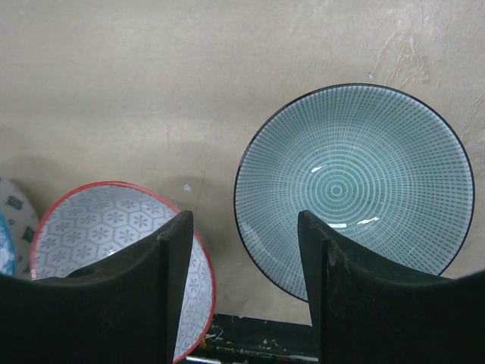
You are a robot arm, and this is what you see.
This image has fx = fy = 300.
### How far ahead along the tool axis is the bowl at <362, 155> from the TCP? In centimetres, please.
3.5

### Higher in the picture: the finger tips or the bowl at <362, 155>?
The bowl at <362, 155>

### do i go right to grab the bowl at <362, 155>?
Yes

